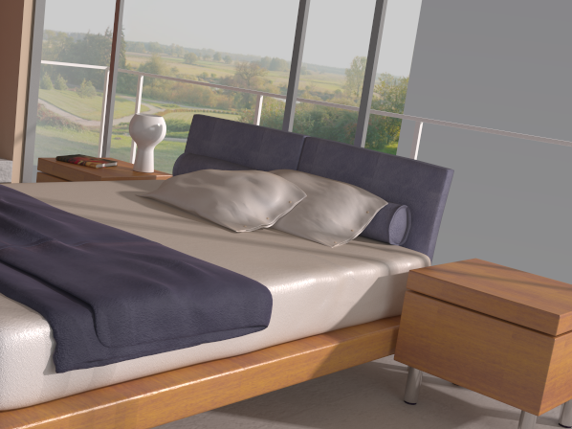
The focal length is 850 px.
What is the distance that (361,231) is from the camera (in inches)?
150

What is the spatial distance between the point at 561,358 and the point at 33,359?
1944 millimetres

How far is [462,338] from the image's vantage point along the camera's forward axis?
10.9 feet

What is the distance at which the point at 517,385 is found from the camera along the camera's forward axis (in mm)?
3179

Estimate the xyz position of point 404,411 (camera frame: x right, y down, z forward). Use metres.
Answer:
(0.48, 0.80, 3.46)

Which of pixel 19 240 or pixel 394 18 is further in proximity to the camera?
pixel 394 18

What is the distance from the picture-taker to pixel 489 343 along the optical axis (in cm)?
325

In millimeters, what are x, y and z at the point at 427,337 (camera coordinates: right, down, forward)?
(560, 491, 3414)

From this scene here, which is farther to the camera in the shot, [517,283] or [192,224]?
[192,224]

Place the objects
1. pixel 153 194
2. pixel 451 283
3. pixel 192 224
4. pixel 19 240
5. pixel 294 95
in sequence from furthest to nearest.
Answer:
1. pixel 294 95
2. pixel 153 194
3. pixel 192 224
4. pixel 451 283
5. pixel 19 240

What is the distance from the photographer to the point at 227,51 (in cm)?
2355

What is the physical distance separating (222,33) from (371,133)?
5.16 m

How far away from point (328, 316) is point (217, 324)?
67 cm

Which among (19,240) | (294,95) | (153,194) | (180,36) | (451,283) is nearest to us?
(19,240)

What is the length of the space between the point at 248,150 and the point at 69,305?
94.2 inches

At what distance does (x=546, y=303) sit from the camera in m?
3.22

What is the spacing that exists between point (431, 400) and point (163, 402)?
147 cm

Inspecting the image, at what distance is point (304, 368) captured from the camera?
310 centimetres

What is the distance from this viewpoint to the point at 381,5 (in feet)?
15.1

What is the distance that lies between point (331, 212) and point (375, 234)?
0.23 m

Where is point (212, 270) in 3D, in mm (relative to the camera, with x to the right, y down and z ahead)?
(-251, 192, 2889)

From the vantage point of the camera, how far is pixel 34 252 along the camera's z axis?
109 inches

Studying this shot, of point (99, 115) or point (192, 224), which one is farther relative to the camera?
point (99, 115)
